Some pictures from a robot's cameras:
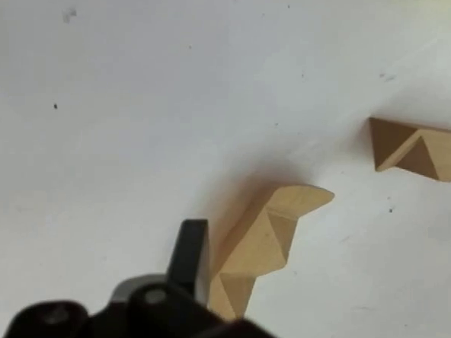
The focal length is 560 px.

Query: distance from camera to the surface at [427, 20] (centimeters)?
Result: 23.3 centimetres
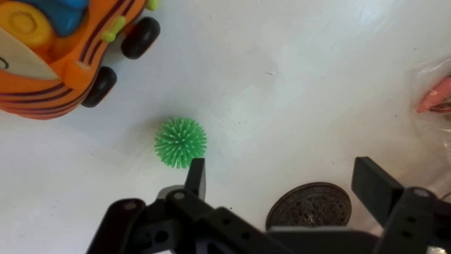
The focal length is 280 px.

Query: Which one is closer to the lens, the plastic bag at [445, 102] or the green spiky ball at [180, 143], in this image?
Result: the green spiky ball
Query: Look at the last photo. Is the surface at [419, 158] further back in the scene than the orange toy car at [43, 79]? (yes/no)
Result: yes
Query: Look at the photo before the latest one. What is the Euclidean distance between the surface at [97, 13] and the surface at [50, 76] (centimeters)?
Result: 3.1 centimetres
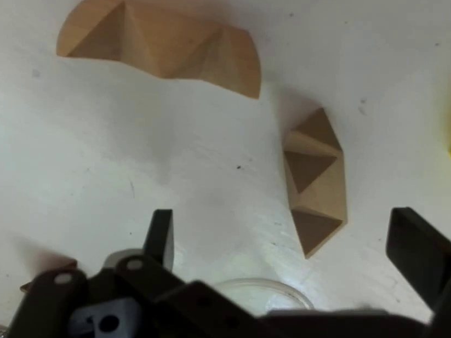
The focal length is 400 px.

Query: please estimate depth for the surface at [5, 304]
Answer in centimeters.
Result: 19.5 centimetres
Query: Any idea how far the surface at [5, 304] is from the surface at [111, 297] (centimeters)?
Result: 12.0 centimetres
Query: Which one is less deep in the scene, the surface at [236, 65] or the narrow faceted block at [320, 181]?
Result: the surface at [236, 65]
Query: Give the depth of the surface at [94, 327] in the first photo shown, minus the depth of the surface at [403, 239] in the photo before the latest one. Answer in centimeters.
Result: 3.3 centimetres
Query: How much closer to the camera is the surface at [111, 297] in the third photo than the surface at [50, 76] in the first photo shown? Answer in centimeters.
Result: 11.7 centimetres
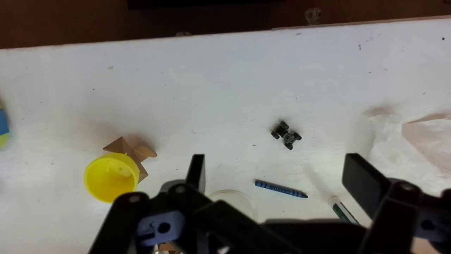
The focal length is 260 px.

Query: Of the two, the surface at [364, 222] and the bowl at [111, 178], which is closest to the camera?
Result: the bowl at [111, 178]
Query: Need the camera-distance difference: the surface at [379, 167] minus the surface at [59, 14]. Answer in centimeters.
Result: -74.3 centimetres
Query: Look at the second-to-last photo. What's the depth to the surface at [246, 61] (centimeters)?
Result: 14.1 centimetres
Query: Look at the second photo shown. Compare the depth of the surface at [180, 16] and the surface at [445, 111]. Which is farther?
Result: the surface at [445, 111]
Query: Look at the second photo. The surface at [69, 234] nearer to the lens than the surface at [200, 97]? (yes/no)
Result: no
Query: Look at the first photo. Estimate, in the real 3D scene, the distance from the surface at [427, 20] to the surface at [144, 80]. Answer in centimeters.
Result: 12.2 centimetres
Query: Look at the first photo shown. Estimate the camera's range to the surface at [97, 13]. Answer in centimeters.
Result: 22.3 centimetres
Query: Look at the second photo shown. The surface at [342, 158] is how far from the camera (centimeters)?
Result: 25.9 centimetres
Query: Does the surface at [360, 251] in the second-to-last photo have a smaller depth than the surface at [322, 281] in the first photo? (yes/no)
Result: yes
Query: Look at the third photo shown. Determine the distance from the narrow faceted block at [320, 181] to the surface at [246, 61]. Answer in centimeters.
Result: 5.7 centimetres
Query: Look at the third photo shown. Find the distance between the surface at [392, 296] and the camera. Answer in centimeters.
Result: 22.6 centimetres
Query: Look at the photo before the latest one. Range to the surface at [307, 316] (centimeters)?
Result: 9.7 centimetres
